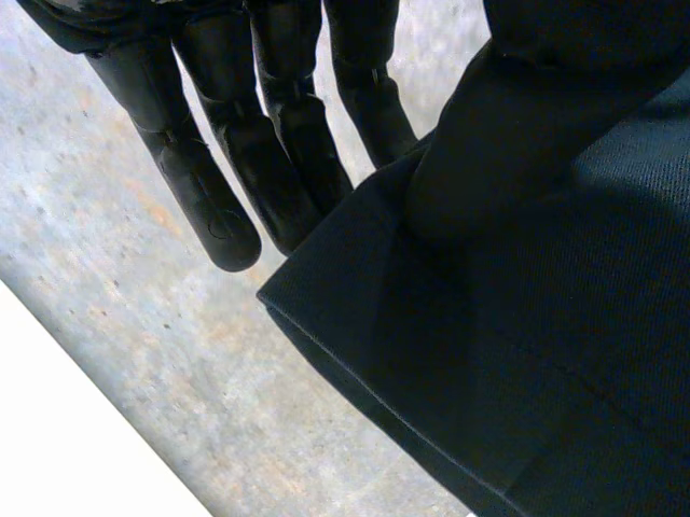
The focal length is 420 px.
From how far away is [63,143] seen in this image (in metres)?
0.591

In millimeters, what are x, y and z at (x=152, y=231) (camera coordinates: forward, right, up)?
(587, -269, 43)

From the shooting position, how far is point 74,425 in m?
0.501

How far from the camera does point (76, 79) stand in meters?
0.596

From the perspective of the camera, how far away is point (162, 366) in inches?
22.80

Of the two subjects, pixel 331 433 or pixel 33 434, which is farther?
pixel 331 433

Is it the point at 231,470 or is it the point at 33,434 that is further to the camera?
the point at 231,470

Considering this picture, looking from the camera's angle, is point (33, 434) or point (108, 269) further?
point (108, 269)

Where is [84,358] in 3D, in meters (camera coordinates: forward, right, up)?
(0.578, -0.360, -0.133)

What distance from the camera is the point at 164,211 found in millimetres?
589

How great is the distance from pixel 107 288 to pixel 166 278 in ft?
0.275

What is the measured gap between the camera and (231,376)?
1.899 ft

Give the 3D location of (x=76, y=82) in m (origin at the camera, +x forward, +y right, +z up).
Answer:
(0.596, -0.384, 0.256)

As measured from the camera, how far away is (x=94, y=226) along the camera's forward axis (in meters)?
0.587

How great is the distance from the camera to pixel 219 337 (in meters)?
0.581

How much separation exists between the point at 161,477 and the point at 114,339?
0.634 feet

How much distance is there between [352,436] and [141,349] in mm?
313

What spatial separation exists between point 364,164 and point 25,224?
0.482 m

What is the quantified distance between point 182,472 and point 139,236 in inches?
12.98

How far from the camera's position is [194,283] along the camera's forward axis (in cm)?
58.5

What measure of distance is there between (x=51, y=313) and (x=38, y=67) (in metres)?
0.351
